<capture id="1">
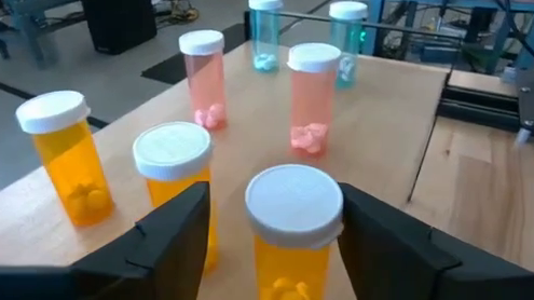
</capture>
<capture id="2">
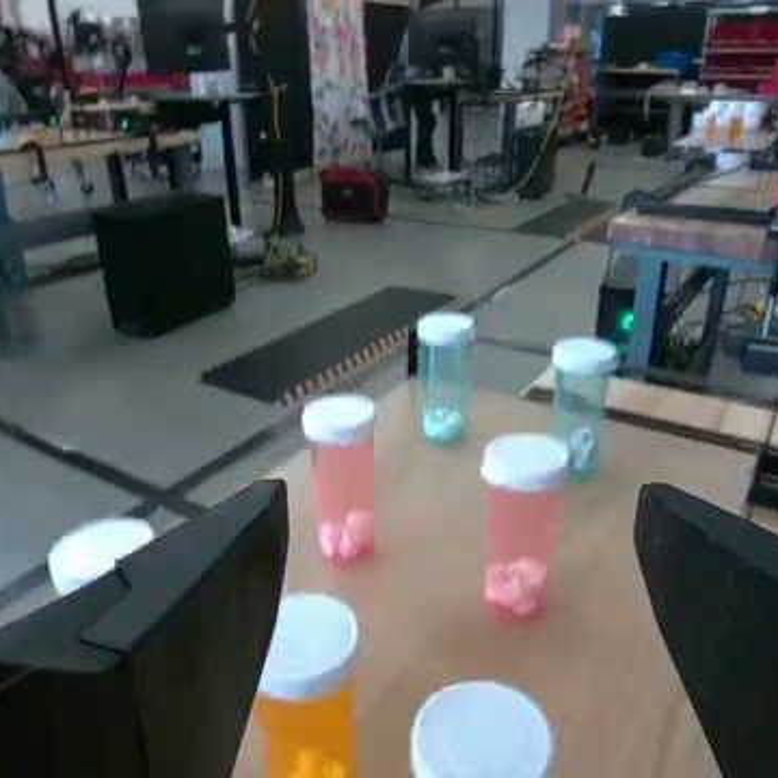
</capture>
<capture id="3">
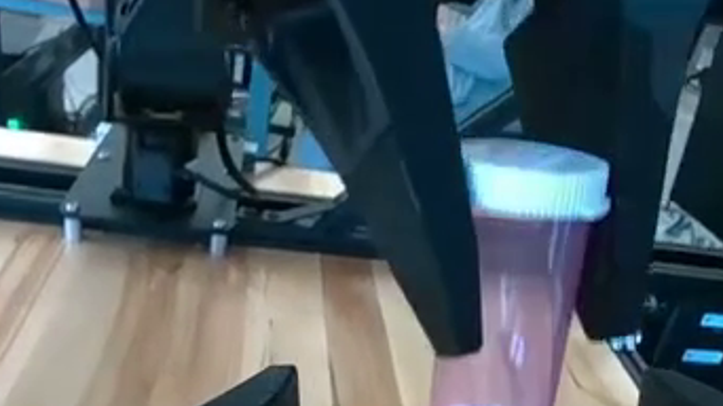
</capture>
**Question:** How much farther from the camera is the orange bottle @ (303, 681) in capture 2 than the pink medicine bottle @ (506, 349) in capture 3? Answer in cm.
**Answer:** 3.6 centimetres.

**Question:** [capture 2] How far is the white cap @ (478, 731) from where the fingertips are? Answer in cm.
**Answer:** About 5.2 centimetres.

